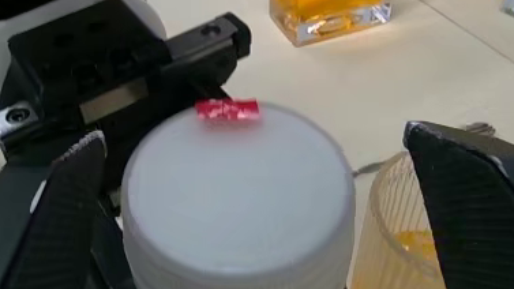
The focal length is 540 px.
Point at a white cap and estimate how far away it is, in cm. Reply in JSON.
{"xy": [239, 209], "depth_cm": 8.4}
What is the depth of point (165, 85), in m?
0.143
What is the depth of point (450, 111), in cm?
37.4
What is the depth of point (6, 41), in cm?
13.6
